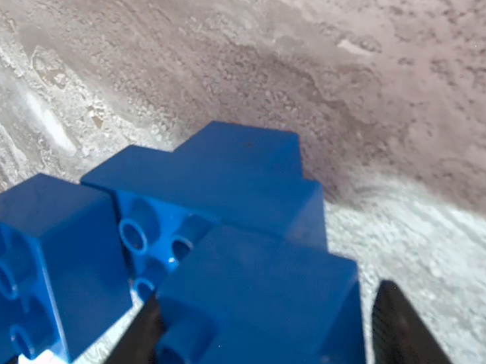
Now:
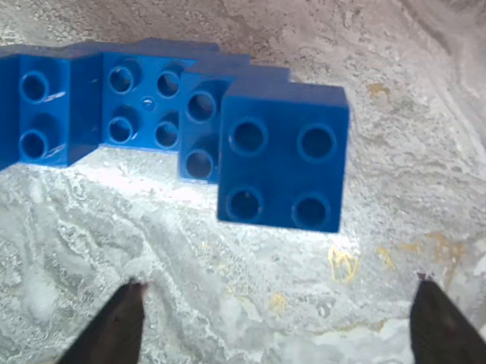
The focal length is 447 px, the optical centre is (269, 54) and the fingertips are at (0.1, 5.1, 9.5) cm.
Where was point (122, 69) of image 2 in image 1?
[133, 222]
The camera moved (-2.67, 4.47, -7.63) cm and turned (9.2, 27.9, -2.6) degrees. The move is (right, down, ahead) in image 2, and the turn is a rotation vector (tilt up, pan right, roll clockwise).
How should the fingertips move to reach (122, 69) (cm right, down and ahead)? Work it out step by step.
Same point in image 1: (133, 222)
Lens distortion: small
With the camera's turn undone = (133, 222) rotated by (-9.2, -27.9, 2.6) degrees = (-225, 380)
Parallax in x = -225 - 122 = -347 px
Pixels from centre = -225 - 269 = -494 px
Depth = (focal length · move right - pixels from centre · move ahead) / parallax = (447 · (-2.67) - (-494) · (-7.63)) / (-347) = (-1193.49 - 3769.22) / (-347) = -4962.71 / (-347) = 14.3 cm
Right of the camera = (x - centre x) · depth / focal length = (122 - 269) · 14.3 / 447 = -4.7 cm
Down from the camera = (y - centre y) · depth / focal length = (69 - 54) · 14.3 / 447 = 0.5 cm
Offset = (right, down, depth) - fingertips = (-4.7, 0.5, 14.3) - (0.1, 5.1, 9.5) = (-4.8, -4.6, 4.8) cm
If I closed now, would that point be between the fingertips? no
